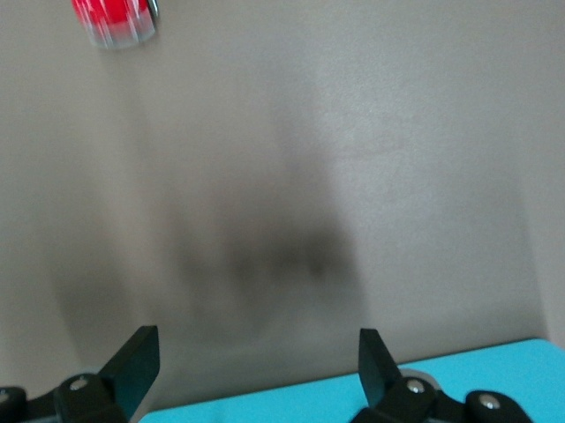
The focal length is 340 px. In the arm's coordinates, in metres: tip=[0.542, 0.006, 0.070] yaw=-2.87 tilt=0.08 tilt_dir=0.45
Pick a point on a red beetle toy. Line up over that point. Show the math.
Red beetle toy: pixel (116, 24)
Where the gripper would land: (276, 286)
Error right in the image: about -0.098 m
Error up in the image: about 0.174 m
Image right, in the arm's axes = (cos(yaw), sin(yaw)) = (cos(-2.87), sin(-2.87)) = (-0.963, -0.268)
Image up, in the arm's axes = (-sin(yaw), cos(yaw)) = (0.268, -0.963)
Move = error right * image right + error up * image up = -0.098 * (-0.963, -0.268) + 0.174 * (0.268, -0.963) = (0.141, -0.141) m
Goal = tip + move = (0.542, 0.006) + (0.141, -0.141) = (0.683, -0.135) m
Distance to move = sqrt(0.141^2 + (-0.141)^2) = 0.199 m
Lined up already (within 0.02 m)? 0.199 >= 0.02, so no
